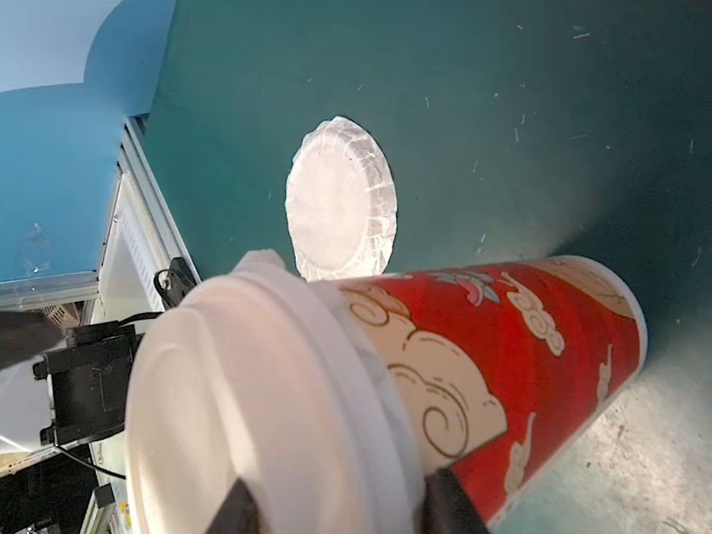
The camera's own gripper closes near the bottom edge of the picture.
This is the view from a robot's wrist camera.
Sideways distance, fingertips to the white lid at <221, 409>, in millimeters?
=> 20mm left
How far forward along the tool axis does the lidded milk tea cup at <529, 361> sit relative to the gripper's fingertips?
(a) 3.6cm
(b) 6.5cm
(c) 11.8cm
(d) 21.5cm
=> (a) 3.6cm
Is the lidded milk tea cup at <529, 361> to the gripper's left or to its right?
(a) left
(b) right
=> (b) right
